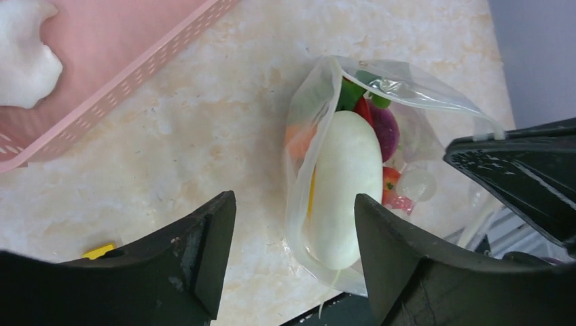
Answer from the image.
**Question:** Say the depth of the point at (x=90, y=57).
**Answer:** I'd say 27.0 centimetres.

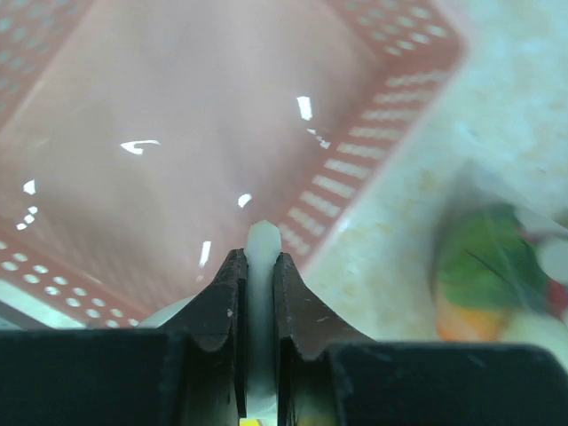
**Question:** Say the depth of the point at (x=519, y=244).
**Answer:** I'd say 27.9 centimetres.

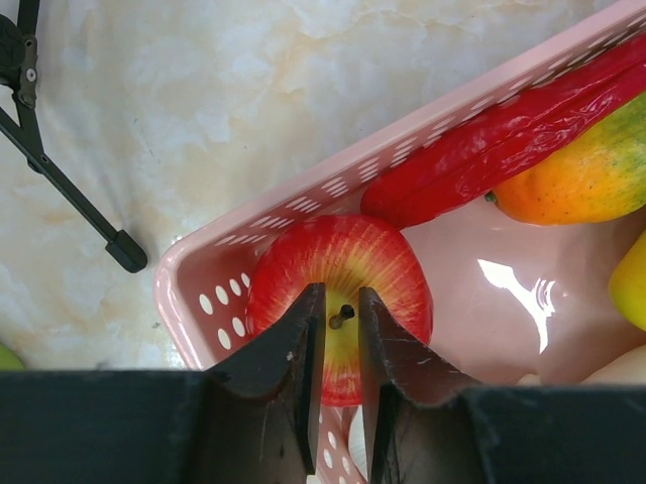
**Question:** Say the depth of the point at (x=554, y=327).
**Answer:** I'd say 21.8 centimetres.

